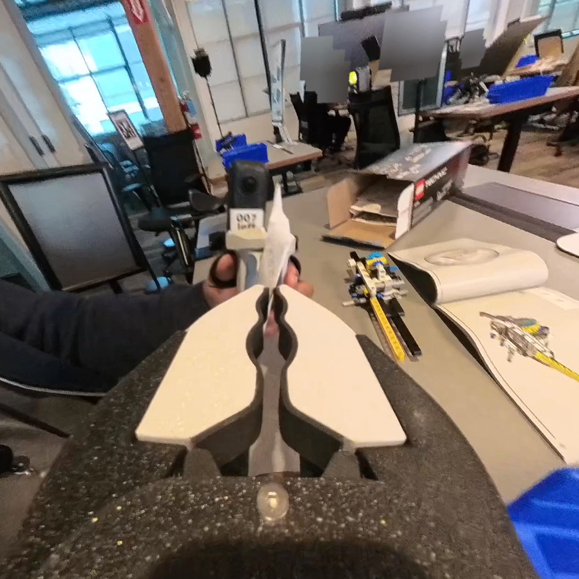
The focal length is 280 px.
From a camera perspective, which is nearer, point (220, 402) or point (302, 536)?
point (302, 536)

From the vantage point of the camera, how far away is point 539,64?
398.8cm

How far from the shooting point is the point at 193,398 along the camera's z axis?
69 mm

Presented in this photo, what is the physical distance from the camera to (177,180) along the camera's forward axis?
7.918 feet

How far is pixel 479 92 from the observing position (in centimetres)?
241.2

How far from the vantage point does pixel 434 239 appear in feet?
1.69

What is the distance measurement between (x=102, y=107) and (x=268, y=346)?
6.48 metres

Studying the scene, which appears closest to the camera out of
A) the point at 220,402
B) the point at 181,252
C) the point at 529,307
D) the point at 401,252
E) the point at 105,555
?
the point at 105,555

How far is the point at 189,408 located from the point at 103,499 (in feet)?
0.08

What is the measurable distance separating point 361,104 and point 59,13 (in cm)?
513.4

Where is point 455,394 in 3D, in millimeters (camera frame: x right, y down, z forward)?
(155, 100, 270)

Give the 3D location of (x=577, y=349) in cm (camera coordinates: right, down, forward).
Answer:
(27.3, 5.8, 28.3)

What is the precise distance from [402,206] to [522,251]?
185mm

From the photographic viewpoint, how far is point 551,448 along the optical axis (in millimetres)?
222

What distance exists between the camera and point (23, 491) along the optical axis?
0.739 feet

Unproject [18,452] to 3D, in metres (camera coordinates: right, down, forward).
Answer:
(-0.263, 0.158, 0.245)

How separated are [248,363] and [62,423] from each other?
34.5 centimetres

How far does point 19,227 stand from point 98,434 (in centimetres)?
86.8

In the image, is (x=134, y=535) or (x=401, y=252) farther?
(x=401, y=252)

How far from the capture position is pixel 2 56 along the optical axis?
2.49 meters

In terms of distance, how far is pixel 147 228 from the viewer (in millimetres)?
2180

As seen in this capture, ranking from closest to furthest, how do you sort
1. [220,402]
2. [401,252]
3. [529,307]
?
[220,402] → [529,307] → [401,252]

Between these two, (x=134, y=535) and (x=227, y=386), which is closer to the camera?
(x=134, y=535)
